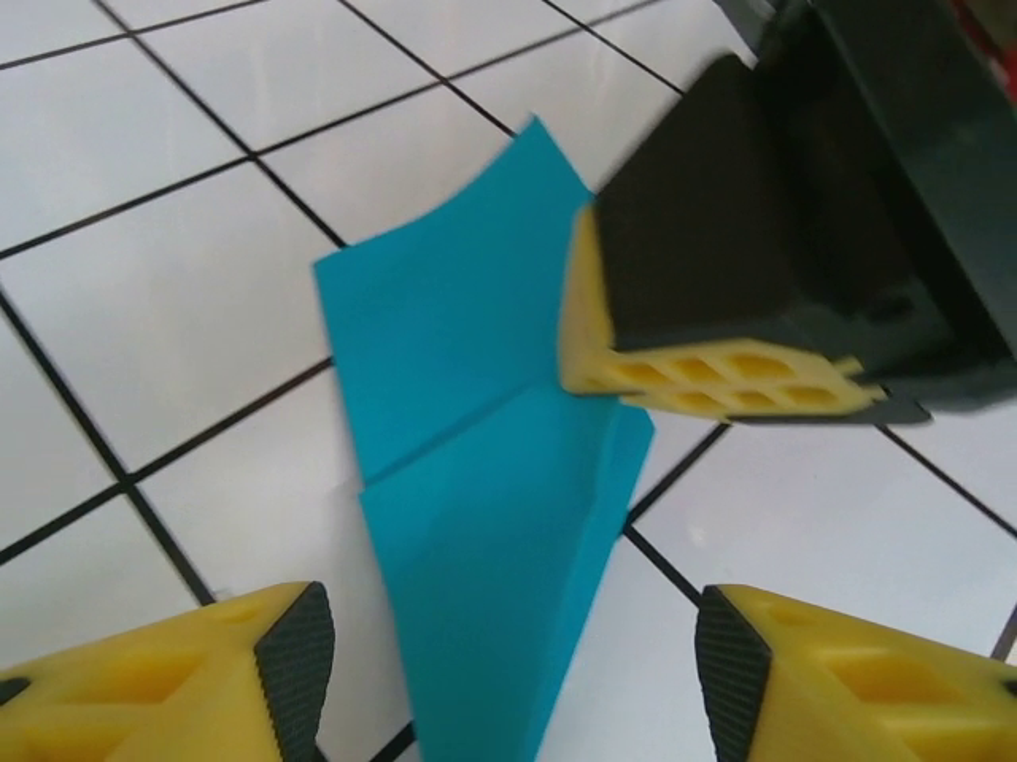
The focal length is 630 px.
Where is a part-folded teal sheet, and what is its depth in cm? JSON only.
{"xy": [506, 538], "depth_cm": 16.7}
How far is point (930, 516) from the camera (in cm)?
20.3
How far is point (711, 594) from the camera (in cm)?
8.9
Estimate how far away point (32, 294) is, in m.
0.20
